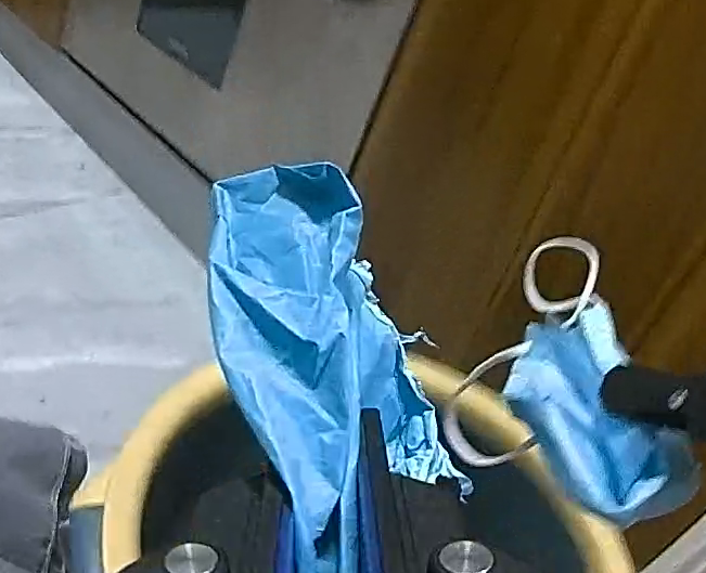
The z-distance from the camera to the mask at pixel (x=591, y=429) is 8.7 inches.
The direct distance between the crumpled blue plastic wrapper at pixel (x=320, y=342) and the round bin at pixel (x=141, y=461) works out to 6.5 inches.
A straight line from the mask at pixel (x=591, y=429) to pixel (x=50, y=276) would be 25.1 inches long.
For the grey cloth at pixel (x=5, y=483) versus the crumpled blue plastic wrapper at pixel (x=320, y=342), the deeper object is the grey cloth.
